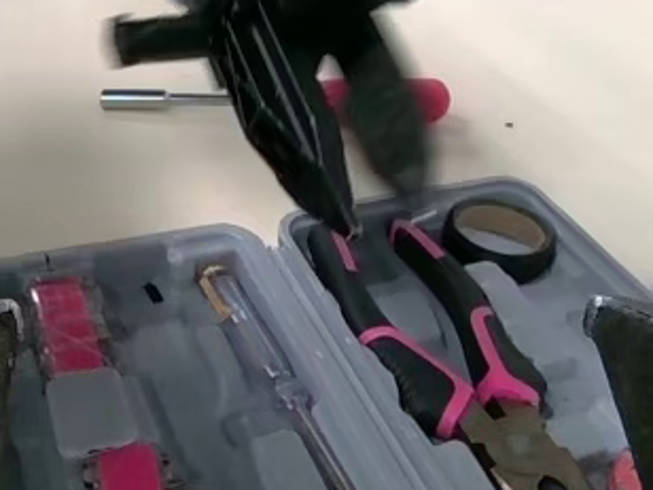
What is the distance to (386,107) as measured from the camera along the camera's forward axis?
0.230m

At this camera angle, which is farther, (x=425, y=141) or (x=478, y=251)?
(x=478, y=251)

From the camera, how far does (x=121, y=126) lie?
0.387 metres

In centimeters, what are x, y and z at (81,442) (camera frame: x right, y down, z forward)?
(-6.8, 5.5, 22.3)

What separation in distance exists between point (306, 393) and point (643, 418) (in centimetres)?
16.8

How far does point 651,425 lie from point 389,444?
0.500 feet

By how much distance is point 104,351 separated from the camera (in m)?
0.256

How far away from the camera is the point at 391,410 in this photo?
24.8cm

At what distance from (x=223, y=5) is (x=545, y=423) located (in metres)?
0.156

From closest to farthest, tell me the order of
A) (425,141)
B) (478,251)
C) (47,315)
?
(425,141) < (47,315) < (478,251)

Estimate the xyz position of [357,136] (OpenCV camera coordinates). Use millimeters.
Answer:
(8, -30, 234)

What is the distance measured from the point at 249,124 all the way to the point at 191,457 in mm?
97

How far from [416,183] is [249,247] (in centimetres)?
8.9

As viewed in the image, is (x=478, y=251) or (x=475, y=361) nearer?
(x=475, y=361)

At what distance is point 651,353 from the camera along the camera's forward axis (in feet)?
0.298

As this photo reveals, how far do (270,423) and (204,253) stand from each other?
0.075 meters

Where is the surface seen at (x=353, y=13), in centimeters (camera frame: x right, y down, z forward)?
(0.7, -6.6, 24.2)

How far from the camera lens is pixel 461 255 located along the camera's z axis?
1.056 feet

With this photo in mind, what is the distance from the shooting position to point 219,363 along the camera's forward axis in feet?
0.867

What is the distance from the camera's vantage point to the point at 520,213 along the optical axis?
1.112ft

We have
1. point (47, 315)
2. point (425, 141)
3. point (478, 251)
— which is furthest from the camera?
point (478, 251)

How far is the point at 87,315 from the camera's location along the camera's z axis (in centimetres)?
26.6

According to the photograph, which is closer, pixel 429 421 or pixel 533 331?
pixel 429 421
